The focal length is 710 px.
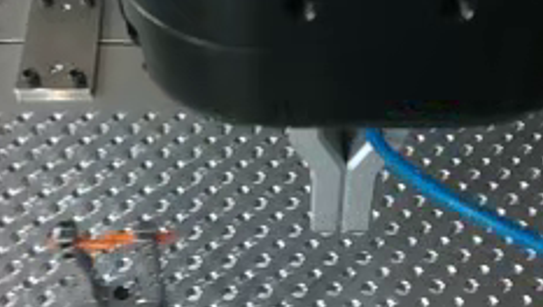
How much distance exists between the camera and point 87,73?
48.8 centimetres

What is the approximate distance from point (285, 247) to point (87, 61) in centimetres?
19.6

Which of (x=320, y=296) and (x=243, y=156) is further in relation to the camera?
(x=243, y=156)

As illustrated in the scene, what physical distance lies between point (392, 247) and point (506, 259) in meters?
0.07

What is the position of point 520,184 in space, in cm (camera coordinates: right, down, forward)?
(16.1, 2.0, 45.3)

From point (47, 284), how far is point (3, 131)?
121mm

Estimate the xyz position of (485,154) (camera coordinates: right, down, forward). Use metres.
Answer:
(0.142, 0.001, 0.465)

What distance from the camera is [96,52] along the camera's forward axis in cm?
50.5

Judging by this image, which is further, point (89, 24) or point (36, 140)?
point (89, 24)

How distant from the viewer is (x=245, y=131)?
469 millimetres

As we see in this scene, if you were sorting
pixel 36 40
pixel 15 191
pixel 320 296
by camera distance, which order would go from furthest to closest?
pixel 36 40
pixel 15 191
pixel 320 296

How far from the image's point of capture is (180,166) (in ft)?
1.48

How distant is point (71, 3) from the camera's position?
1.732 ft

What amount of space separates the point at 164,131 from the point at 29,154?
0.09 metres

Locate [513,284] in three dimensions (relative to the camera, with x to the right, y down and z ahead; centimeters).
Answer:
(14.2, 7.7, 40.8)

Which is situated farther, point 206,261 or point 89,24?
point 89,24

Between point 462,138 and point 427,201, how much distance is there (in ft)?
0.20

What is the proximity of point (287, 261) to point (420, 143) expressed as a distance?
0.13m

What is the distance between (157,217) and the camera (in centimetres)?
42.5

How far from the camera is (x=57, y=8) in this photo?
1.719 feet

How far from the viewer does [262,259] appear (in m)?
0.41

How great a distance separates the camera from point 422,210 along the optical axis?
436mm

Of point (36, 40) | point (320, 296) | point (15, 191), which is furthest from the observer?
point (36, 40)
